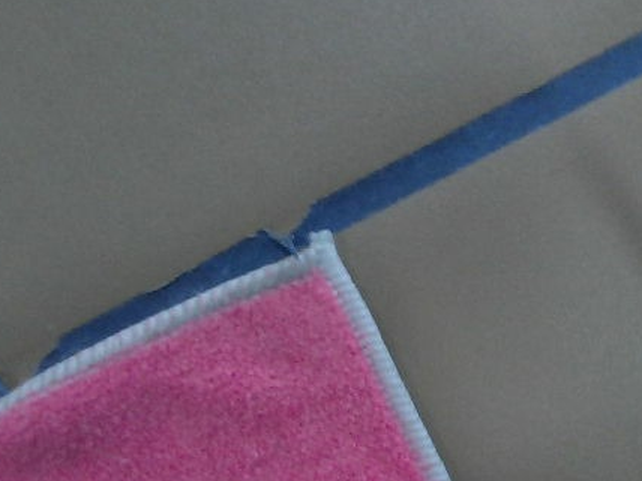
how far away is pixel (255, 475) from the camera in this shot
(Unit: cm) 19.1 centimetres
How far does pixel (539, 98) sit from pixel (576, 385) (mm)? 78 millimetres
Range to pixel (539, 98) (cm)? 18.1 centimetres
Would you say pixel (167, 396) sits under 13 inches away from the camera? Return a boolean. true
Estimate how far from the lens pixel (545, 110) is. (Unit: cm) 18.1 centimetres
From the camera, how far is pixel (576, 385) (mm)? 185 millimetres
